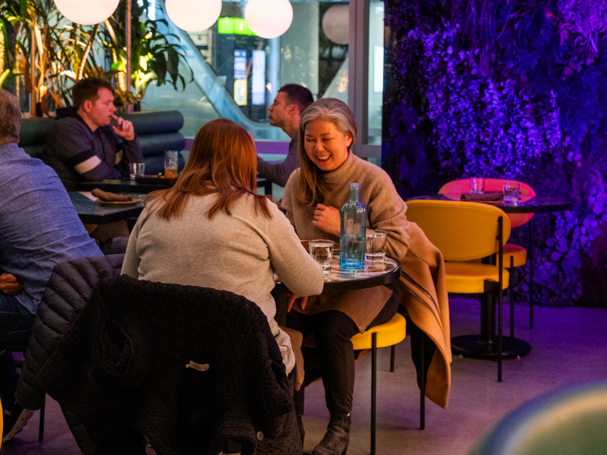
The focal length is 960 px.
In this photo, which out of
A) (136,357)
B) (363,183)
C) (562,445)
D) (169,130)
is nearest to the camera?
(562,445)

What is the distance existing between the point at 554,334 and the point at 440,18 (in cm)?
225

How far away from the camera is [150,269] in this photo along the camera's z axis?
9.58 ft

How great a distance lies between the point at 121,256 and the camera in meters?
3.57

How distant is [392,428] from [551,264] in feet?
8.49

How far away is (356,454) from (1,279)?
157cm

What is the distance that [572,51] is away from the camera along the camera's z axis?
6158mm

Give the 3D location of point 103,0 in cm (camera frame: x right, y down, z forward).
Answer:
(-116, -132, 557)

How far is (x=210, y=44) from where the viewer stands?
29.2ft

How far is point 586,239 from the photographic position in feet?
20.9

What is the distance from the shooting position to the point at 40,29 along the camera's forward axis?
727cm

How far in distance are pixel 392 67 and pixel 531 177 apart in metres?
1.23

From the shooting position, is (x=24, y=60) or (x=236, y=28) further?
(x=236, y=28)

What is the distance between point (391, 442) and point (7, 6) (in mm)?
4349

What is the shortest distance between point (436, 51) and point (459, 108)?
42cm

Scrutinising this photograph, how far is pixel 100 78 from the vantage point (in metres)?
6.26

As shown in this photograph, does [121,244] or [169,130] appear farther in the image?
[169,130]

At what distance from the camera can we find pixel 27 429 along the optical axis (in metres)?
4.20

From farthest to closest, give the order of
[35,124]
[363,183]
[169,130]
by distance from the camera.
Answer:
[169,130] → [35,124] → [363,183]

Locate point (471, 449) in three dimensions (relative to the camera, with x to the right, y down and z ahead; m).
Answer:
(0.19, 0.25, 1.10)

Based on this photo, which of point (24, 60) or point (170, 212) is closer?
point (170, 212)

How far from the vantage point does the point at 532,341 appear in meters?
5.70

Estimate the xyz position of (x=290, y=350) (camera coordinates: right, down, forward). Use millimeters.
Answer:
(-41, 400, 3173)
